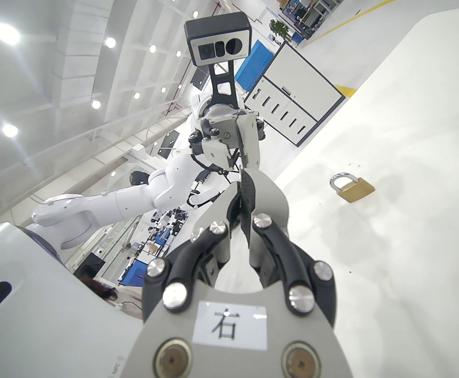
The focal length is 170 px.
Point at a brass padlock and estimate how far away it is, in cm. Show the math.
Location: (357, 189)
Endpoints: (342, 198), (357, 178)
Size in the image = sqrt((357 - 342)^2 + (198 - 178)^2) = 25 px
Physical size ≈ 3.9 cm
Depth = focal length * physical size / size in the image = 170 * 3.9 / 25 = 26.5 cm
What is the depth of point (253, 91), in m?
1.864
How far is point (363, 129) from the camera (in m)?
0.344
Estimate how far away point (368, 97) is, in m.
0.377
